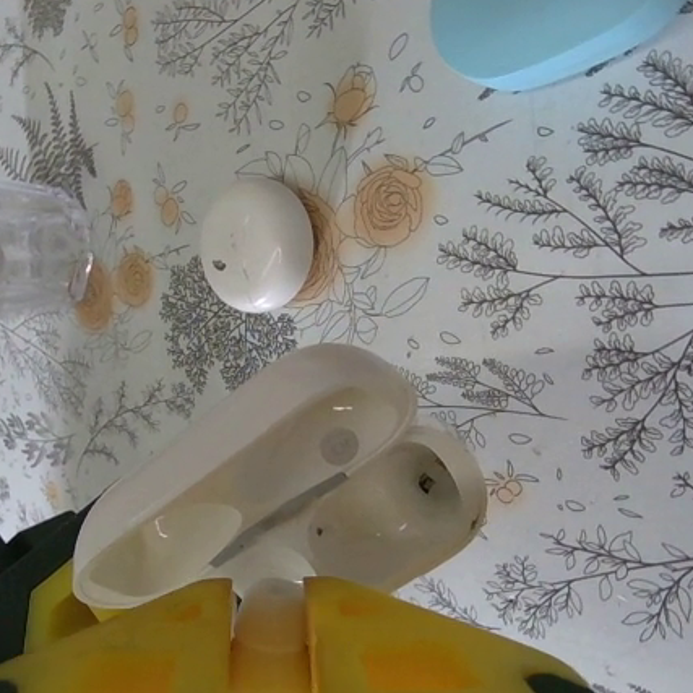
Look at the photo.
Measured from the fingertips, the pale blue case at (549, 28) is 141 mm away.
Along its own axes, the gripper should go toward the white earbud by 0 mm right and 3 mm down.
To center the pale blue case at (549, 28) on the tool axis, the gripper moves 66 mm right and 82 mm up.
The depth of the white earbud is 87 mm.
